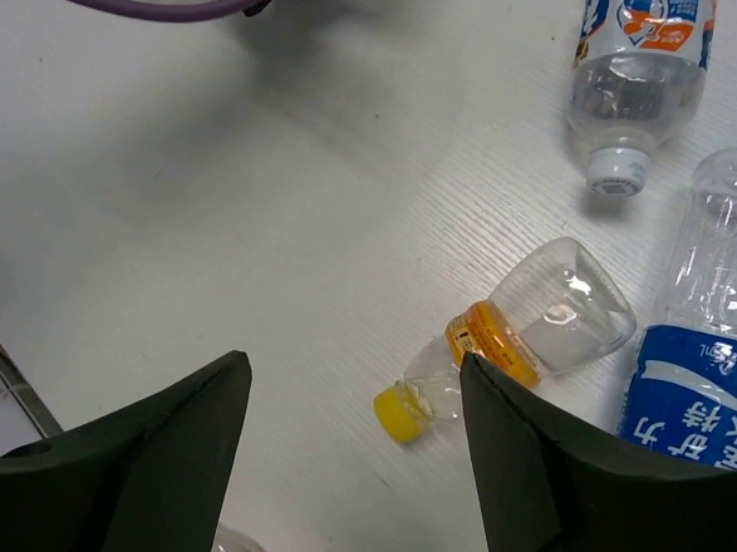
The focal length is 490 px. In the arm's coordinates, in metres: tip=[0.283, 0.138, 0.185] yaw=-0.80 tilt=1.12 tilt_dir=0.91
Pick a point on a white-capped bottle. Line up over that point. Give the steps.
White-capped bottle: at (699, 404)
Where the gripper would land: (430, 387)
Gap right in the picture ~ 0.125 m
Gap up in the picture ~ -0.010 m
Picture right, in the arm's axes = (cos(yaw), sin(yaw)) = (cos(-0.80), sin(-0.80)) = (0.697, -0.717)
Picture up, in the arm's axes = (-sin(yaw), cos(yaw)) = (0.717, 0.697)
Move = gap right * picture right + gap up * picture up = 0.125 * (0.697, -0.717) + (-0.010) * (0.717, 0.697) = (0.080, -0.097) m
New position = tip + move = (0.283, 0.138) + (0.080, -0.097) = (0.363, 0.041) m
Distance to move = sqrt(0.080**2 + (-0.097)**2) = 0.126 m
Lined up before the move (within 0.02 m)? 0.126 >= 0.02, so no
